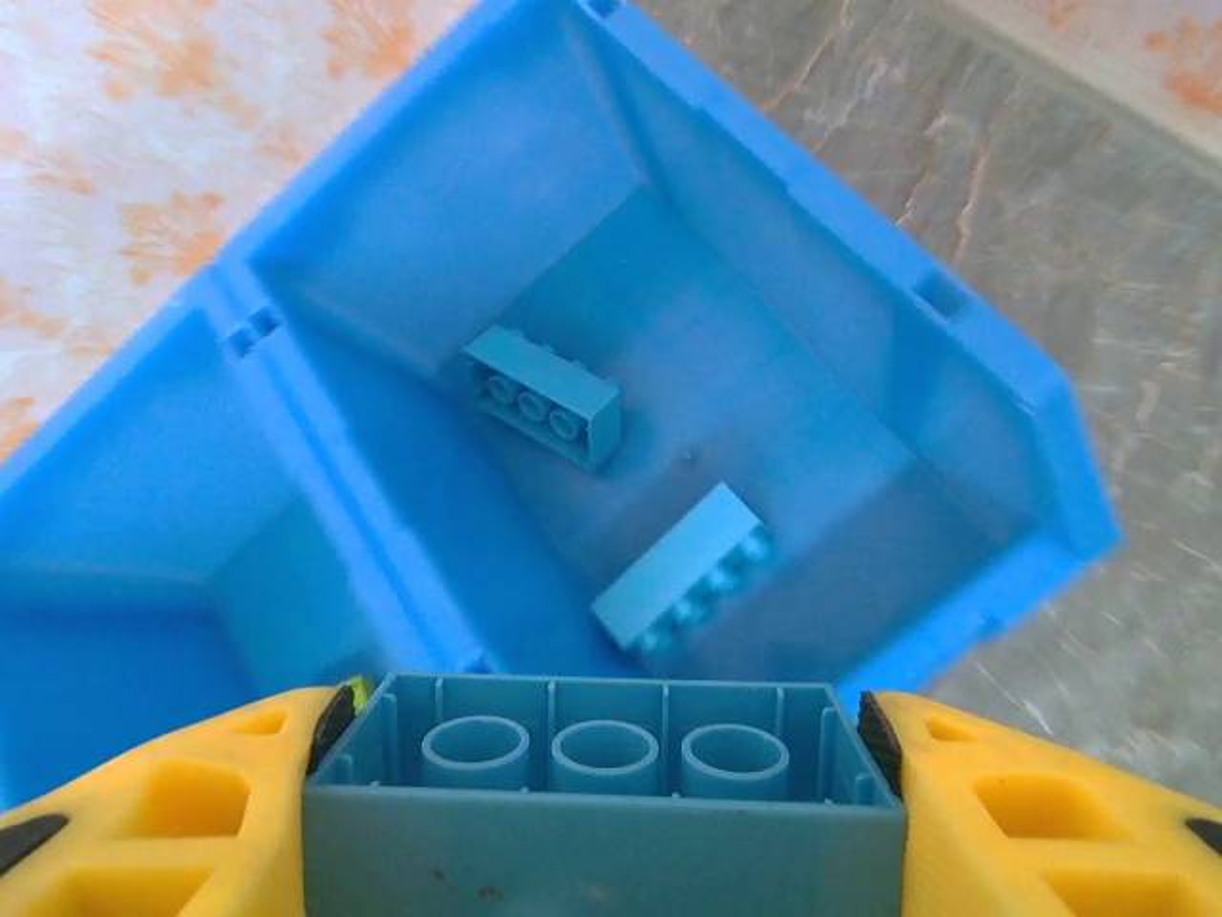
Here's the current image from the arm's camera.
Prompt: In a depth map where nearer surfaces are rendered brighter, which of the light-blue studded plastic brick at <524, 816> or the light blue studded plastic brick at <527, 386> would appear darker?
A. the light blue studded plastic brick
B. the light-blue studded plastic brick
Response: A

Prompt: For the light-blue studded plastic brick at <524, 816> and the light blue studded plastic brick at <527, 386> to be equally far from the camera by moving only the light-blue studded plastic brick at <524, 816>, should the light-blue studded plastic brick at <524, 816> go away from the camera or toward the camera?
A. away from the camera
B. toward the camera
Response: A

